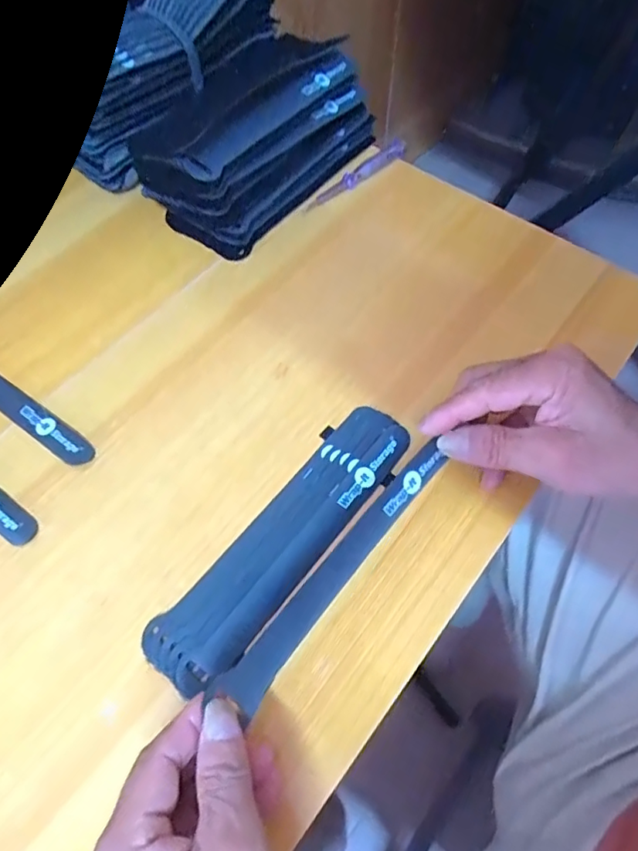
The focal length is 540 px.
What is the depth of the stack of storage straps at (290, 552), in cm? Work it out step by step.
Opposite edges: (401, 425), (162, 674)
Actual span ≈ 20.9 cm
Span in the image = sqrt((401 - 162)^2 + (674 - 425)^2) = 345 px
Distance = focal length * actual span / span in the image = 540 * 20.9 / 345 = 32.7 cm
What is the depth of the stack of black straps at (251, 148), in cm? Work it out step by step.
Opposite edges: (147, 195), (344, 37)
Actual span ≈ 20.9 cm
Span in the image = sqrt((344 - 147)^2 + (195 - 37)^2) = 253 px
Distance = focal length * actual span / span in the image = 540 * 20.9 / 253 = 44.6 cm
